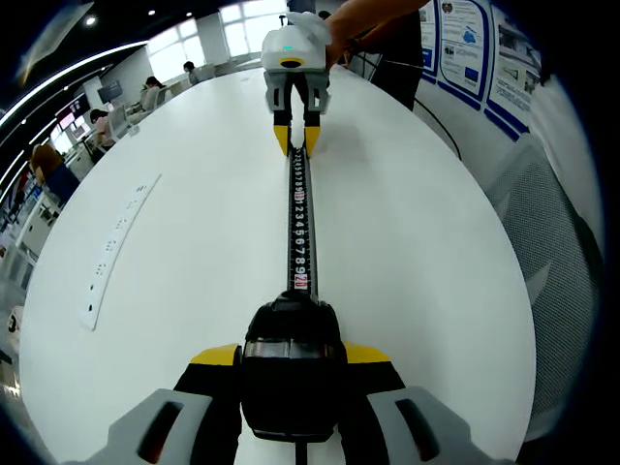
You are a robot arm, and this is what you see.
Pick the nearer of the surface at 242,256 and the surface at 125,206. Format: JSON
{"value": "surface at 242,256"}
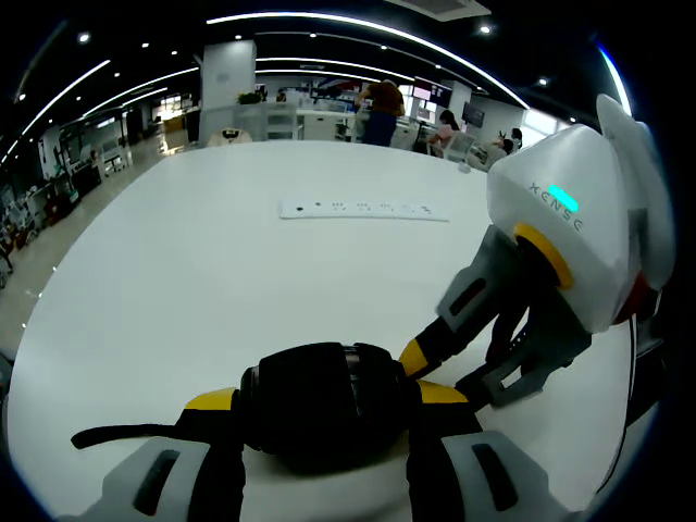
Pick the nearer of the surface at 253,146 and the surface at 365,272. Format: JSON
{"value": "surface at 365,272"}
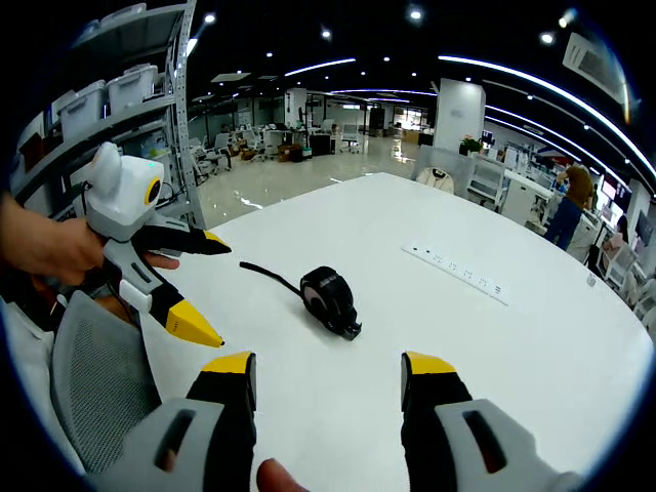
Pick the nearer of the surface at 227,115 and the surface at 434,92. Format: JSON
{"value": "surface at 434,92"}
